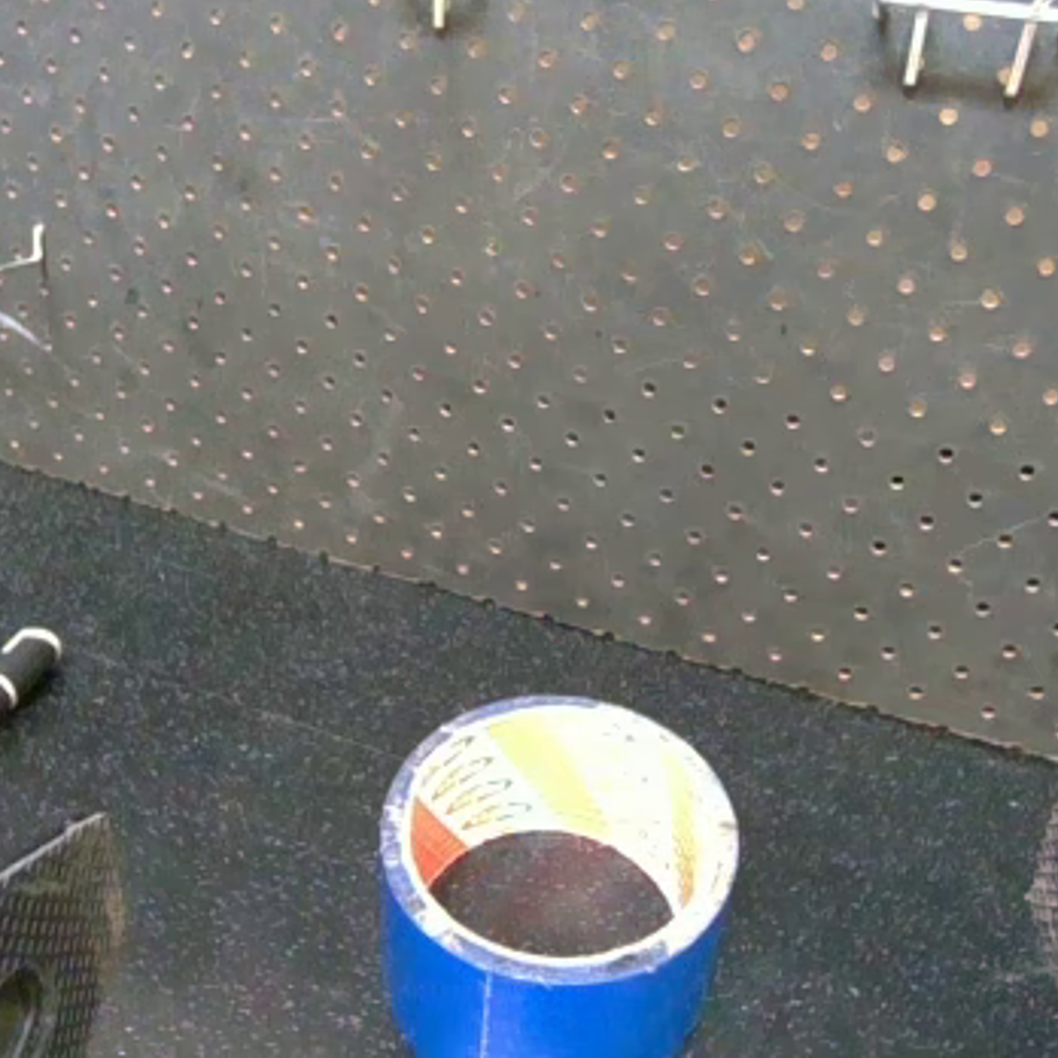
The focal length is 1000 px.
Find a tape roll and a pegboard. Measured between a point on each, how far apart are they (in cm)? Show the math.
Tape roll: pixel (557, 810), depth ≈ 30.3 cm
Pegboard: pixel (995, 414), depth ≈ 32.4 cm
Gap across the image ≈ 18.8 cm
Depth gap = 32.4 − 30.3 = 2.1 cm
Distance = √(gap across the image² + depth gap²) = √(18.8² + 2.1²) = 18.9 cm
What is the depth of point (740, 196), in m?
0.326
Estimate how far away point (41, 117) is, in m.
0.401
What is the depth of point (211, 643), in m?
0.375
